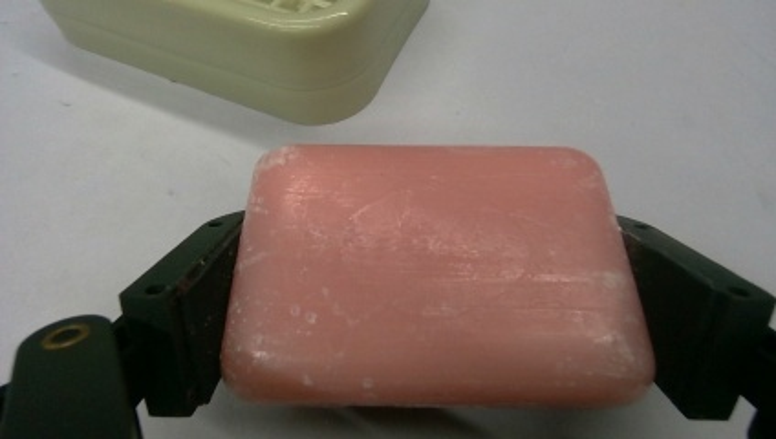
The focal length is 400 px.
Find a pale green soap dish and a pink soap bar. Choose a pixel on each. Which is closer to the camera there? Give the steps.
Pale green soap dish: pixel (295, 57), depth ≈ 10.3 cm
Pink soap bar: pixel (434, 288), depth ≈ 6.4 cm
Depths: 6.4 < 10.3
Answer: pink soap bar
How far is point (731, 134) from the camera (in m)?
0.122
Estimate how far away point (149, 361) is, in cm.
6.3
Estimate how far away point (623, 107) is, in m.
0.127
